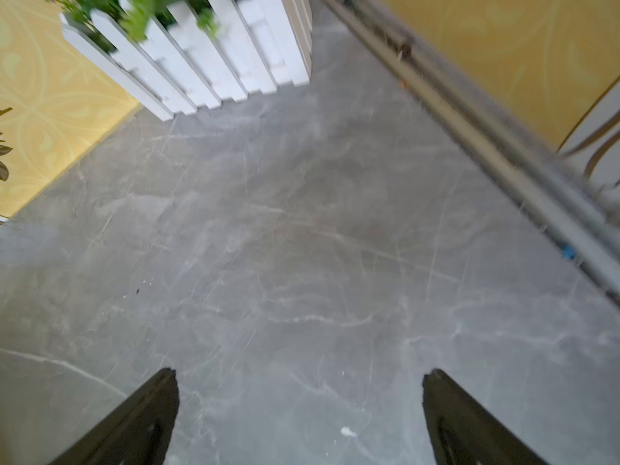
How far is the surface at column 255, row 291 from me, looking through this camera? 0.233m.
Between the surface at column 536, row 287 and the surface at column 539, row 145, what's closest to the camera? The surface at column 536, row 287.
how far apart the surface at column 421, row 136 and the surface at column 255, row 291 0.191m.
